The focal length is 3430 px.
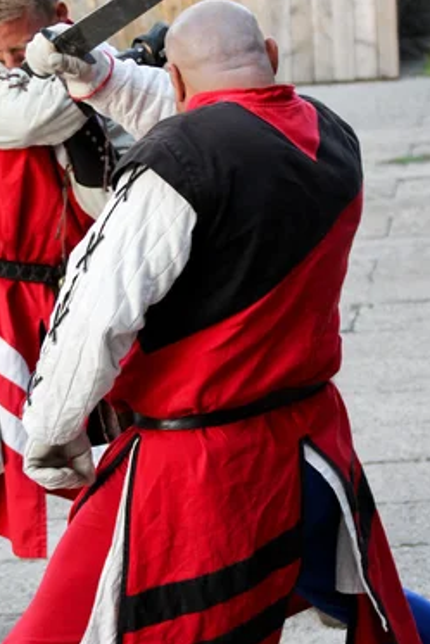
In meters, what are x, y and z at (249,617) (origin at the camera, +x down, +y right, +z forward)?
(0.48, 0.06, 5.55)

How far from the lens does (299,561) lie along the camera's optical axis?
5707 mm

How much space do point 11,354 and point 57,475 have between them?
1.90 metres

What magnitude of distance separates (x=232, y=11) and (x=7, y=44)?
5.37ft

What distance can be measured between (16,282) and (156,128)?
2.19 meters

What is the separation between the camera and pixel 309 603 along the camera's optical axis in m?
6.14

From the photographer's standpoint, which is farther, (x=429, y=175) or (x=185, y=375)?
(x=429, y=175)

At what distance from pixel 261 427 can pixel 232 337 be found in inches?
10.1

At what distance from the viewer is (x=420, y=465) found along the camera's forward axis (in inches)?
390

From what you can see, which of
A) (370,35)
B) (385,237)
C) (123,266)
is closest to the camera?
(123,266)

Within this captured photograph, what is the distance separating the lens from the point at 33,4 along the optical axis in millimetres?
6980

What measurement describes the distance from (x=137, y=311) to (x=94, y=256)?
0.15 metres

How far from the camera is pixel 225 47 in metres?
5.48

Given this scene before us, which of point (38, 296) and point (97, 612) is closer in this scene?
point (97, 612)

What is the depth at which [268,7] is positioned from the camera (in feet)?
65.3

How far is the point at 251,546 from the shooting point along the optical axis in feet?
18.0

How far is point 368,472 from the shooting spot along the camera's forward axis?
986cm

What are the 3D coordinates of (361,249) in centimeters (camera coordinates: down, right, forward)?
(-31, 62, 1448)

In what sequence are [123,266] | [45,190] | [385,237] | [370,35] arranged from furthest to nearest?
[370,35], [385,237], [45,190], [123,266]

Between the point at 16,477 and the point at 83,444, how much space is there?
1.96 meters

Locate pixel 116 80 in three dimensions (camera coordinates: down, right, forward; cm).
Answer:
(-45, -18, 641)

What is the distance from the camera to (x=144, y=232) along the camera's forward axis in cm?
516

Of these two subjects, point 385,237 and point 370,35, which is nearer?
point 385,237
